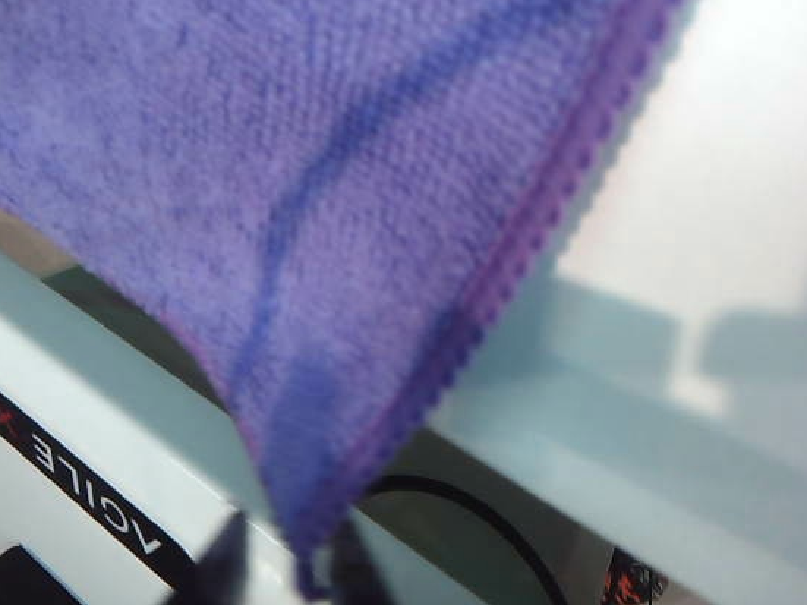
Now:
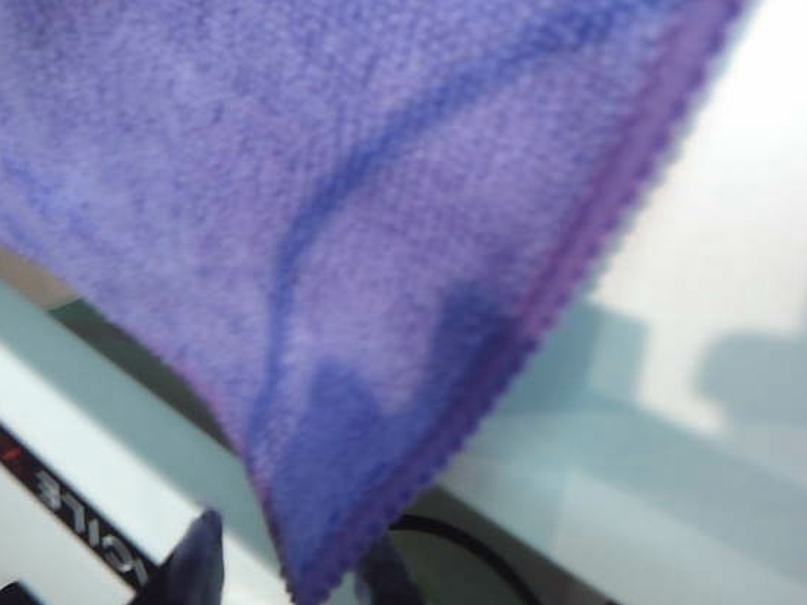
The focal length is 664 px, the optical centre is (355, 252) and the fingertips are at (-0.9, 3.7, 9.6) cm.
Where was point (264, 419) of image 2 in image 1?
[248, 366]
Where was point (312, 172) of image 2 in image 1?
[284, 95]
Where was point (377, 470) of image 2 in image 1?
[366, 412]
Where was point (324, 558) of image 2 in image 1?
[317, 503]
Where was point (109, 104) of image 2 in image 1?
[71, 34]
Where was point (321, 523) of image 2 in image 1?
[312, 467]
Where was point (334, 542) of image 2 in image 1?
[327, 486]
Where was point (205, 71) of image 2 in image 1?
out of view
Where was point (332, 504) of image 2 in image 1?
[322, 447]
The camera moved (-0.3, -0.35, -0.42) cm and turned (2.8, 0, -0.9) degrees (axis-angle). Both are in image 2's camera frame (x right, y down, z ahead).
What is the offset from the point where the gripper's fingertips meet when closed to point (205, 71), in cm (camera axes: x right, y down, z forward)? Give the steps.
Same point in image 1: out of view, so can't triangulate
Estimated depth ≈ 9.7 cm
Right of the camera = (x - centre x) × depth / focal length = (205 - 355) × 9.7 / 664 = -2.2 cm
Down from the camera = (y - centre y) × depth / focal length = (71 - 252) × 9.7 / 664 = -2.6 cm
From the fingertips = (right, down, depth) - fingertips = (-2.2, -2.6, 9.7) - (-0.9, 3.7, 9.6) = (-1.3, -6.3, 0.1) cm
Would closing now pinch that exact spot? no
